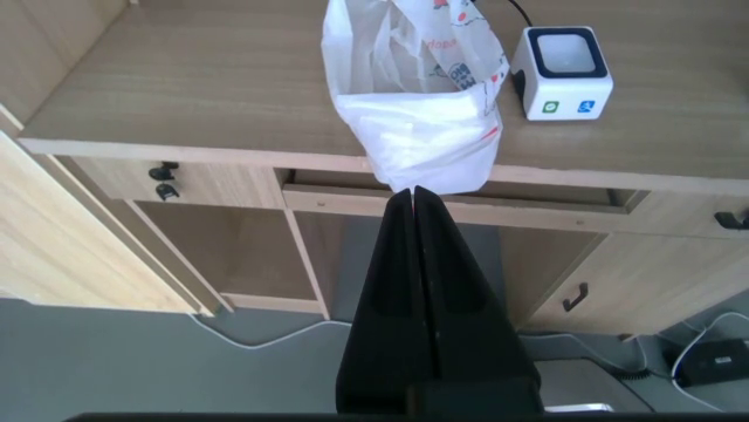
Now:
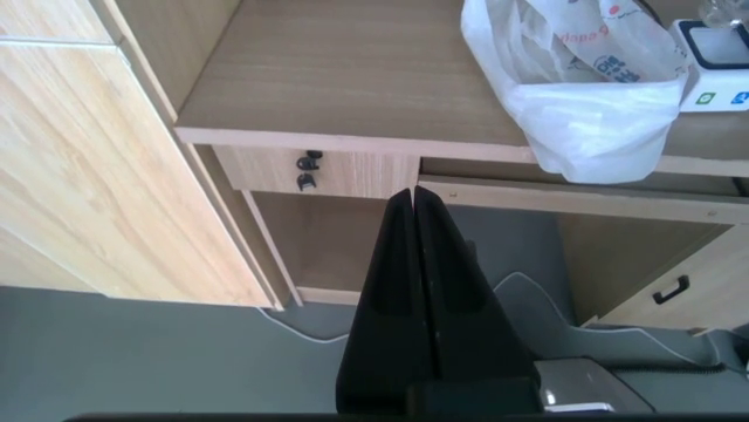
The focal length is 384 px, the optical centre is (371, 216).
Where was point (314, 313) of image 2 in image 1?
[245, 319]
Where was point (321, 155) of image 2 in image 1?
[177, 166]
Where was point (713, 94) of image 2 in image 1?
[556, 102]
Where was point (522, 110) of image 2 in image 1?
[349, 120]
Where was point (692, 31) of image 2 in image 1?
[540, 38]
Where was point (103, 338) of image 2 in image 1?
[30, 345]
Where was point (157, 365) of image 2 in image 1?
[82, 371]
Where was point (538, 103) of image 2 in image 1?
[356, 114]
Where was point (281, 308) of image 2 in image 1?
[211, 314]
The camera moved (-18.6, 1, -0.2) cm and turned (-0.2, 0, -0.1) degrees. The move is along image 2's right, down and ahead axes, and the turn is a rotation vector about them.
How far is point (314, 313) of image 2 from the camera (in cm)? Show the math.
Same point in image 1: (245, 319)
Lens distortion: small
Without the rotation = (245, 319) rotated by (0.2, 0, 0.1) degrees = (245, 317)
Parallax in x = 245 - 314 = -69 px
Pixels from centre = 245 - 371 = -126 px
Depth = (focal length · move right - pixels from centre · move ahead) / parallax = (384 · (-18.6) - (-126) · (-0.2)) / (-69) = (-7142.4 - 25.2) / (-69) = -7167.6 / (-69) = 103.9 cm
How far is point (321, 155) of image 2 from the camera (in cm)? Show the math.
Same point in image 1: (177, 166)
Lens distortion: small
Without the rotation = (177, 166) rotated by (0.2, 0, 0.1) degrees = (177, 164)
Parallax in x = 177 - 321 = -144 px
Pixels from centre = 177 - 371 = -194 px
Depth = (focal length · move right - pixels from centre · move ahead) / parallax = (384 · (-18.6) - (-194) · (-0.2)) / (-144) = (-7142.4 - 38.8) / (-144) = -7181.2 / (-144) = 49.9 cm
